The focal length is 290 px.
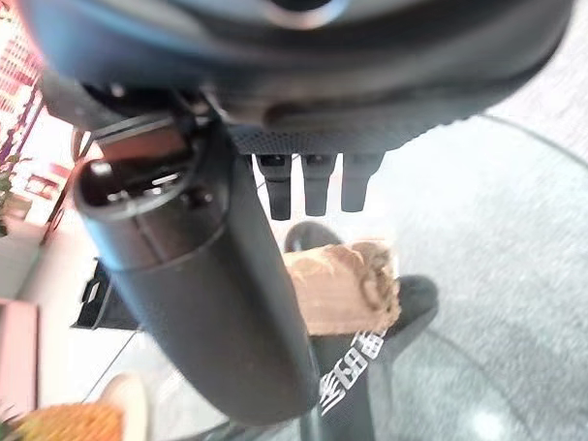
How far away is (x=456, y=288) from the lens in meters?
0.537

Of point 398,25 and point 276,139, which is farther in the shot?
point 276,139

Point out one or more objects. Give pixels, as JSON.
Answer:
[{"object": "roll", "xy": [343, 284]}]

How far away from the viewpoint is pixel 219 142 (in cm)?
6.1

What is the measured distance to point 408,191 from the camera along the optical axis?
0.679 m

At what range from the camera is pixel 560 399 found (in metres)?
0.401

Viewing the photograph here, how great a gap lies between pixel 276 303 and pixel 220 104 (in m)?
0.048

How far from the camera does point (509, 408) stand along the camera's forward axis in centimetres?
43.0

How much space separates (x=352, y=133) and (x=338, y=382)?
24.6cm

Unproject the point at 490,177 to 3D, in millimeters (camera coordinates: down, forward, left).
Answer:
(-82, 575, -381)

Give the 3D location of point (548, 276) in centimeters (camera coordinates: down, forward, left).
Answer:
(8.9, 46.0, -40.2)

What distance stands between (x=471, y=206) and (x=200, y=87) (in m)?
0.637

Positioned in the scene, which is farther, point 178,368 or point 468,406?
point 468,406

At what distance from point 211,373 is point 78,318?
3.472 feet

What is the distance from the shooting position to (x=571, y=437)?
0.379 meters

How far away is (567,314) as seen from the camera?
0.430 meters

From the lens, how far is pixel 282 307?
0.248 ft
